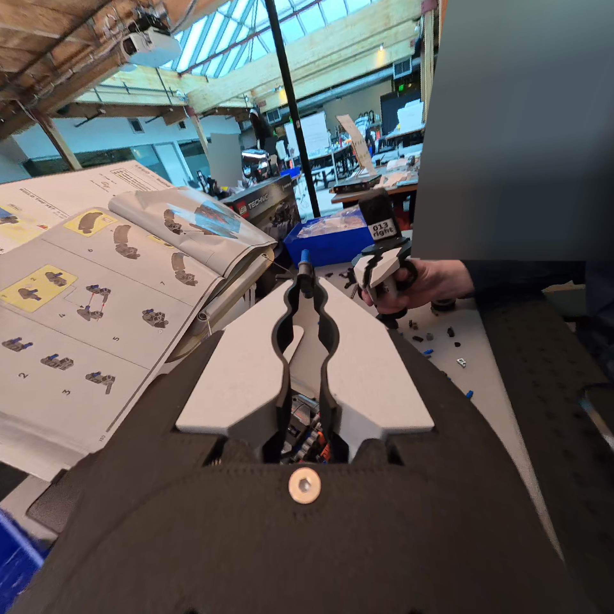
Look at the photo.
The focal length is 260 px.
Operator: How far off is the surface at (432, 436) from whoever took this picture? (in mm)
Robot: 61 mm.
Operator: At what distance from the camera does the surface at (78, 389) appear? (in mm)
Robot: 231 mm.
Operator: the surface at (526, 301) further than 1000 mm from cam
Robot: No.
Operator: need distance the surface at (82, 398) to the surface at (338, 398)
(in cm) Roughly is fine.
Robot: 27 cm.
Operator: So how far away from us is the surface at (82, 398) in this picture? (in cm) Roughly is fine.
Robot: 23 cm.
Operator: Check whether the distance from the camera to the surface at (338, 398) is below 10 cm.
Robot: Yes.
